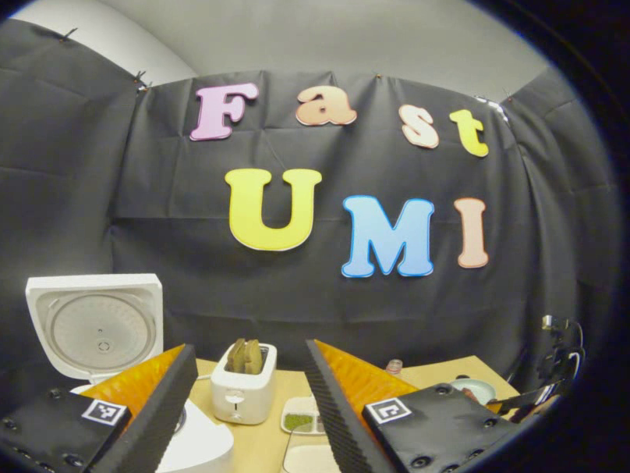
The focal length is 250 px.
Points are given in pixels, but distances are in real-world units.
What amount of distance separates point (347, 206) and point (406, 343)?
65.7 cm

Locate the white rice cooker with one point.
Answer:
(199, 454)

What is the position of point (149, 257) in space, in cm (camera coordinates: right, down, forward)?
(-65.7, 10.0, 83.3)

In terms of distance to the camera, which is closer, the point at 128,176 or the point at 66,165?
the point at 66,165

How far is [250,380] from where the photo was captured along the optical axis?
0.462m

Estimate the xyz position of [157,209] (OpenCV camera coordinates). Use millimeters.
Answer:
(-623, -129, 849)

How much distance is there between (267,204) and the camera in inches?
35.50

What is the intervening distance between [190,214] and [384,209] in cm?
73.9

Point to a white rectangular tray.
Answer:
(310, 460)

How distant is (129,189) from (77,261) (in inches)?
16.83

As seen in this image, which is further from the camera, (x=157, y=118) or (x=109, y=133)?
(x=157, y=118)

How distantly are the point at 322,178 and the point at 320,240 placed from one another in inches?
10.35

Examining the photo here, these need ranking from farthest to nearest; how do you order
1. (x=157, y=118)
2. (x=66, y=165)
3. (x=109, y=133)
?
(x=157, y=118), (x=109, y=133), (x=66, y=165)

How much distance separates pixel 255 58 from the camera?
1844mm

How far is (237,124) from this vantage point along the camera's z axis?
35.73 inches

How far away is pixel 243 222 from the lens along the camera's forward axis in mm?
875

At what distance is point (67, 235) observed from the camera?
56.6 centimetres

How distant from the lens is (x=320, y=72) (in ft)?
3.106

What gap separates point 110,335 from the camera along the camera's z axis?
0.313 metres
